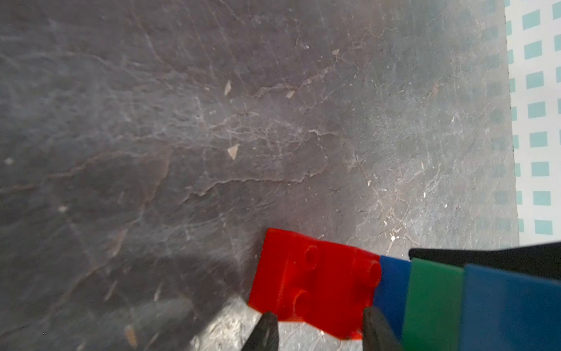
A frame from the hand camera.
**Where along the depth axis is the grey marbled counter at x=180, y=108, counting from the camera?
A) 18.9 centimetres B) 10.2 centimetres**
B)

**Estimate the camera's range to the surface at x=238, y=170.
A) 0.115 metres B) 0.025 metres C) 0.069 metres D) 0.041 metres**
A)

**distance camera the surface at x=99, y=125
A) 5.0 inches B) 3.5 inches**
B)

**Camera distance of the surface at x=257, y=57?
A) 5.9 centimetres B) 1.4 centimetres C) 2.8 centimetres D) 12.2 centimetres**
D)

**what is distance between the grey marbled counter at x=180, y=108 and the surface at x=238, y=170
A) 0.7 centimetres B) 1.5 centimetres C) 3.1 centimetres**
C)

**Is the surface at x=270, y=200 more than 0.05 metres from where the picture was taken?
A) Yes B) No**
A)

